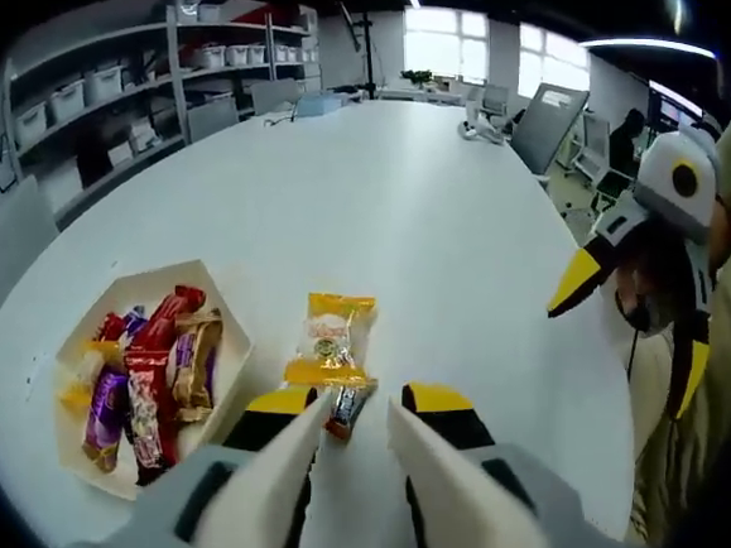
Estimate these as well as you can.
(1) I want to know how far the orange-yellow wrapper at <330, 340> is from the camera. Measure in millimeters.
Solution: Looks like 157 millimeters.
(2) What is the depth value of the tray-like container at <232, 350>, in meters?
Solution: Maybe 0.160 meters.
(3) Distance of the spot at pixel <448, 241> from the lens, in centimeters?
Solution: The depth is 26.2 centimeters.
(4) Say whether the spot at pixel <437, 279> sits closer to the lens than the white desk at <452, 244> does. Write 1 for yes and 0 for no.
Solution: 1
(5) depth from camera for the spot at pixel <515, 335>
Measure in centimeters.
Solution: The depth is 17.4 centimeters.
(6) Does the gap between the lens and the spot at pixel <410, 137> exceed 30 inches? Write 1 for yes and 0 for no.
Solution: 0
